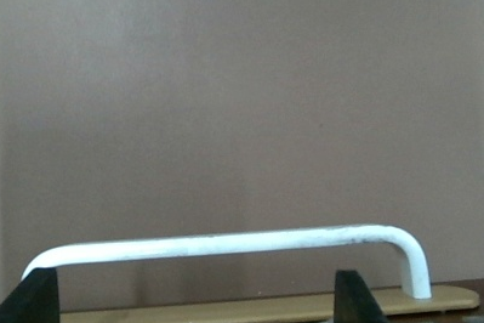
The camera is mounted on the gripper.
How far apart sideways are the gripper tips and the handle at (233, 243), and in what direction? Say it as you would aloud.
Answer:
Right by fourteen millimetres
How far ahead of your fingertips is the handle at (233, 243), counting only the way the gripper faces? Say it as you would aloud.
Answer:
Forty-six millimetres
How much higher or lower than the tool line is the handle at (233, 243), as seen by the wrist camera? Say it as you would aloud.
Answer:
Up by two millimetres
